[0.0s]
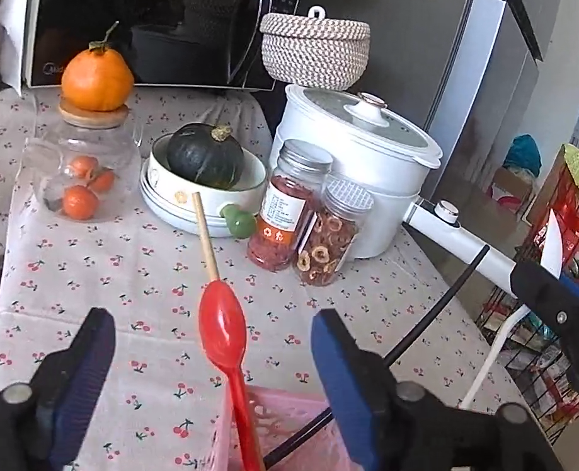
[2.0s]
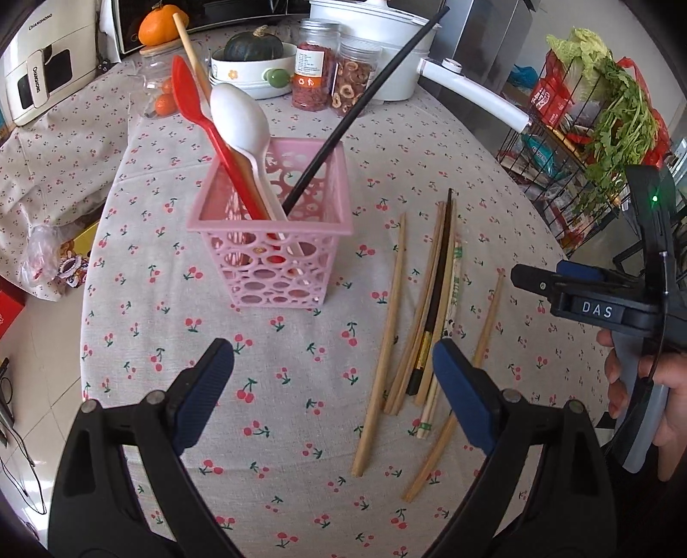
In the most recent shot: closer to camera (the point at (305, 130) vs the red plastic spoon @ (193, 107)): The red plastic spoon @ (193, 107).
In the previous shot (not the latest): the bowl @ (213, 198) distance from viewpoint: 41.9 centimetres.
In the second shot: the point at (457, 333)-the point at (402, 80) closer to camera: The point at (457, 333).
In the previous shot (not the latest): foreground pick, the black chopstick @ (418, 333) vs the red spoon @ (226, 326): The red spoon.
